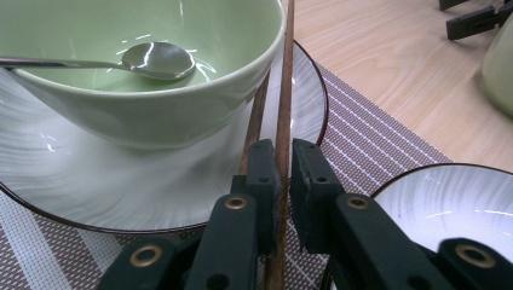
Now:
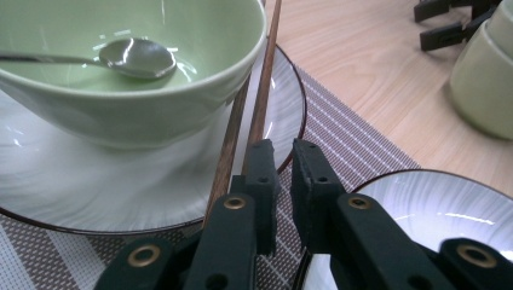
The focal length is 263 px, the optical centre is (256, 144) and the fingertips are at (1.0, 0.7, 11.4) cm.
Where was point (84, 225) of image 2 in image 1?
[112, 224]
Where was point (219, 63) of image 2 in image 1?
[238, 61]
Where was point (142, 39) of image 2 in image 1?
[161, 42]
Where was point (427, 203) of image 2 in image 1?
[463, 199]
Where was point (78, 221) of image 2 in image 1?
[106, 220]
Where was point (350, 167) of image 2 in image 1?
[375, 163]
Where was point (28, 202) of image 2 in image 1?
[61, 202]
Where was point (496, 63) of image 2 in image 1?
out of view
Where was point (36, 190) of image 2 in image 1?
[68, 191]
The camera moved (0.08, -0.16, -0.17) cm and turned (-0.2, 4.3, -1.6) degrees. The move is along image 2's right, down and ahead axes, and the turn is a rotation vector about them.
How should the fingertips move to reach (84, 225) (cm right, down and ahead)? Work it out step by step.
In image 1: (112, 224)
Lens distortion: small
With the camera's turn undone = (112, 224) rotated by (0.2, -4.3, 1.6) degrees = (83, 222)
Disparity in y = 222 - 225 = -3 px, too small to triangulate
Estimated depth ≈ 9.9 cm
Right of the camera = (x - centre x) · depth / focal length = (84 - 256) · 9.9 / 263 = -6.5 cm
Down from the camera = (y - centre y) · depth / focal length = (225 - 144) · 9.9 / 263 = 3.0 cm
Offset = (right, down, depth) - fingertips = (-6.5, 3.0, 9.9) - (1.0, 0.7, 11.4) = (-7.5, 2.3, -1.5) cm
Between the fingers? no
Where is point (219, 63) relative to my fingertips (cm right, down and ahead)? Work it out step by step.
In image 1: (238, 61)
Lens distortion: small
With the camera's turn undone = (238, 61) rotated by (0.2, -4.3, 1.6) degrees = (220, 59)
Disparity in y = 59 - 63 = -4 px, too small to triangulate
Estimated depth ≈ 16.5 cm
Right of the camera = (x - centre x) · depth / focal length = (219 - 256) · 16.5 / 263 = -2.3 cm
Down from the camera = (y - centre y) · depth / focal length = (63 - 144) · 16.5 / 263 = -5.1 cm
Offset = (right, down, depth) - fingertips = (-2.3, -5.1, 16.5) - (1.0, 0.7, 11.4) = (-3.3, -5.8, 5.1) cm
Between the fingers? no
